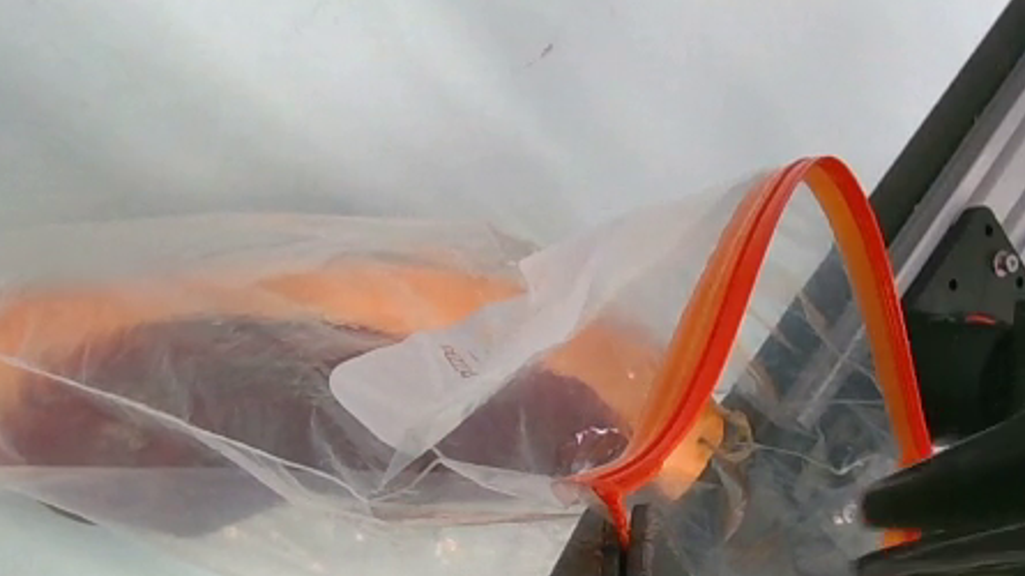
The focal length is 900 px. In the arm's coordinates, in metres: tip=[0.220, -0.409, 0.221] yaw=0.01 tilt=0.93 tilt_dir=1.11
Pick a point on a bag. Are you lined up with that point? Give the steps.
Bag: at (300, 402)
Where the gripper would land if lowered vertically: (341, 419)
Offset right in the picture ≈ -0.013 m
Offset up in the picture ≈ 0.006 m
Picture right, in the arm's axes = (cos(yaw), sin(yaw)) = (cos(0.01), sin(0.01)) = (1.000, 0.010)
Picture up, in the arm's axes = (-sin(yaw), cos(yaw)) = (-0.010, 1.000)
Move = offset right × picture right + offset up × picture up = -0.013 × (1.000, 0.010) + 0.006 × (-0.010, 1.000) = (-0.013, 0.006) m
New position = tip + move = (0.220, -0.409) + (-0.013, 0.006) = (0.207, -0.403) m
Length of the move = √((-0.013)² + 0.006²) = 0.014 m
Lined up (within 0.02 m)? 0.014 < 0.02, so yes
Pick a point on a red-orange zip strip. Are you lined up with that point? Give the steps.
Red-orange zip strip: at (885, 330)
Where the gripper would land if lowered vertically: (341, 419)
Offset right in the picture ≈ 0.111 m
Offset up in the picture ≈ 0.029 m
Picture right, in the arm's axes = (cos(yaw), sin(yaw)) = (cos(0.01), sin(0.01)) = (1.000, 0.010)
Picture up, in the arm's axes = (-sin(yaw), cos(yaw)) = (-0.010, 1.000)
Move = offset right × picture right + offset up × picture up = 0.111 × (1.000, 0.010) + 0.029 × (-0.010, 1.000) = (0.111, 0.030) m
New position = tip + move = (0.220, -0.409) + (0.111, 0.030) = (0.331, -0.379) m
Length of the move = √(0.111² + 0.030²) = 0.115 m
Lined up (within 0.02 m)? 0.115 ≥ 0.02, so no
